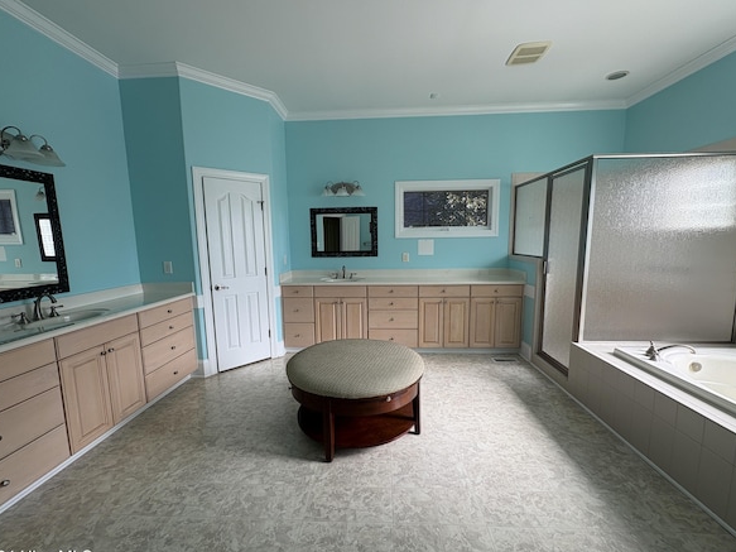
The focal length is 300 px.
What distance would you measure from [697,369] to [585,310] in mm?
770

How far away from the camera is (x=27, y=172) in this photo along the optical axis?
204 cm

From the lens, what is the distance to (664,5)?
2.05m

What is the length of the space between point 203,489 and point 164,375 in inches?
50.2

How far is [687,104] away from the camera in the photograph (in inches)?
111

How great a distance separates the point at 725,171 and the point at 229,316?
431 cm

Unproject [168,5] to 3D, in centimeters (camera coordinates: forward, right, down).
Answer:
(201, -130, -175)

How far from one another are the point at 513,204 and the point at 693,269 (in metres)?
1.79

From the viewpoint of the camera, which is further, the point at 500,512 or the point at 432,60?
the point at 432,60

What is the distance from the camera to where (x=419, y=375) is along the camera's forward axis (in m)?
1.98

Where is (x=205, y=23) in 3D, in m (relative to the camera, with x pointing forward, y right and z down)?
(2.17, -1.15, -1.77)

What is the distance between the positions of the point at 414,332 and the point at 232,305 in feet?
6.59

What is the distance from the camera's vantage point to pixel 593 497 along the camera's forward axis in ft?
5.07

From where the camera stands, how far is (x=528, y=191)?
11.5 feet

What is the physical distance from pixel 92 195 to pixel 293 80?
2024mm

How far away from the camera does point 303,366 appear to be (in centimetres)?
205

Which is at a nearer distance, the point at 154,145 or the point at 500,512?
the point at 500,512

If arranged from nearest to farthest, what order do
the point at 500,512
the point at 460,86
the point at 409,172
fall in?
the point at 500,512 → the point at 460,86 → the point at 409,172

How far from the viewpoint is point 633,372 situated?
77.4 inches

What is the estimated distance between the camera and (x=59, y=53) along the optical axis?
7.42 feet

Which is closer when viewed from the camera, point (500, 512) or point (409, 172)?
point (500, 512)

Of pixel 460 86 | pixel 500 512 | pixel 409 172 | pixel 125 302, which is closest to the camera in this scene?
pixel 500 512

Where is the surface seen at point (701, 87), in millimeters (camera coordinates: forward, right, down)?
(2688, 2900, -1633)
